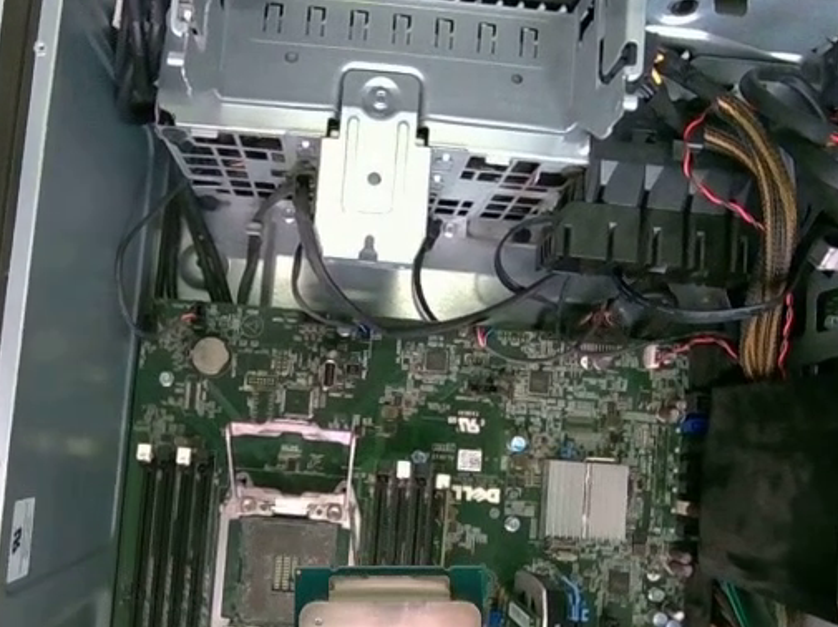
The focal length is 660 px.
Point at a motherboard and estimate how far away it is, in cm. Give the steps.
Location: (297, 442)
Edge pixels: (123, 514), (675, 529)
Apparent size = √((675 - 123)² + (529 - 514)²) = 552 px
Physical size ≈ 30.2 cm
Depth = focal length × physical size / apparent size = 660 × 30.2 / 552 = 36.1 cm
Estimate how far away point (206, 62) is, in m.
0.26
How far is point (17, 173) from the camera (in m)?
0.21
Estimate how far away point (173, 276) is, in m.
0.38
